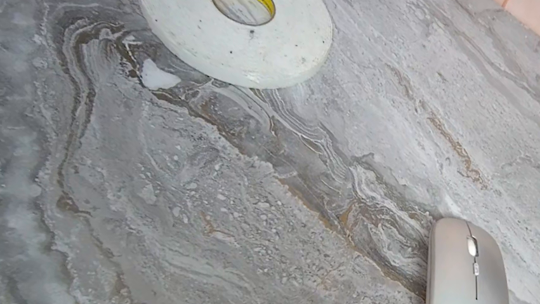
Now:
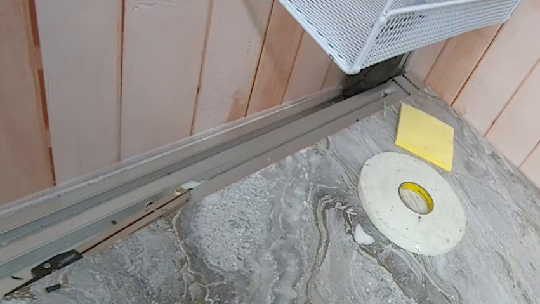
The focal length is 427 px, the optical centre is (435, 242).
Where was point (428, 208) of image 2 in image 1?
[267, 15]
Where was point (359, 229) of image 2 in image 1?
[150, 66]
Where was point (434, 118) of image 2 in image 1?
out of view
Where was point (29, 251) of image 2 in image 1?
out of view
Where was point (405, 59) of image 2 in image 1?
out of view
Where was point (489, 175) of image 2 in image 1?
out of view
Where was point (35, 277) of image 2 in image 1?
out of view
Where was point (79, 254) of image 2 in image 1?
out of view
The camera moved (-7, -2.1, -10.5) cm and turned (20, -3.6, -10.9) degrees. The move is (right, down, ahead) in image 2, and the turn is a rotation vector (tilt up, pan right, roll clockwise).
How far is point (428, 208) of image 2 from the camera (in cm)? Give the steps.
In image 1: (267, 15)
Lens distortion: small, but non-square pixels can throw off triangulation
Estimated depth: about 45.5 cm
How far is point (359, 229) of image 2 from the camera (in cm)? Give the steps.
In image 1: (150, 66)
Lens distortion: small, but non-square pixels can throw off triangulation
Estimated depth: about 39.1 cm
